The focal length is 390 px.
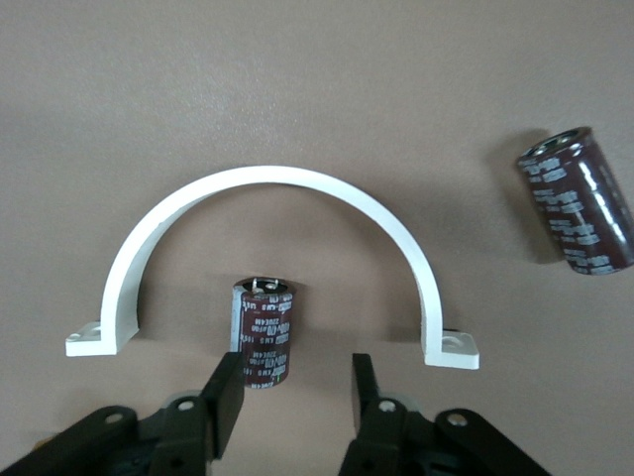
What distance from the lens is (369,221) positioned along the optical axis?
0.192 metres

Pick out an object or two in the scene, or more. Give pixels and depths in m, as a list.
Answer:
- small upright electrolytic capacitor (265, 332): 0.175 m
- larger capacitor (577, 203): 0.163 m
- white arch clamp (268, 176): 0.165 m

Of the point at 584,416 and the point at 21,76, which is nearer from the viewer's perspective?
the point at 21,76

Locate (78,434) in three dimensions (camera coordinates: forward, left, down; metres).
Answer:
(0.101, 0.064, 0.051)

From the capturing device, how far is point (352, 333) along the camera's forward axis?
20.4 centimetres

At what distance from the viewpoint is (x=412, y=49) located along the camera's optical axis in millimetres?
175

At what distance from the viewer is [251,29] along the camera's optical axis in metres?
0.175

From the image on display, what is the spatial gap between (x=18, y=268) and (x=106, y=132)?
88 mm

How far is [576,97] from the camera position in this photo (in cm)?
17.9

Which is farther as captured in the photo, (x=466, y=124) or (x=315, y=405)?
(x=315, y=405)

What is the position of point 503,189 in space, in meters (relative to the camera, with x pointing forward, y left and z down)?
(0.188, -0.090, -0.026)

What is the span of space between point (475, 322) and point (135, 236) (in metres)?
0.174

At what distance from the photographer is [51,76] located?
0.593 feet

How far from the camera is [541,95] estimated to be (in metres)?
0.179

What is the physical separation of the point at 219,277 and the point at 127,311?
0.157 feet

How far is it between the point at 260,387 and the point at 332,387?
0.048 meters

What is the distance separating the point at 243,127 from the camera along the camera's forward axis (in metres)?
0.184
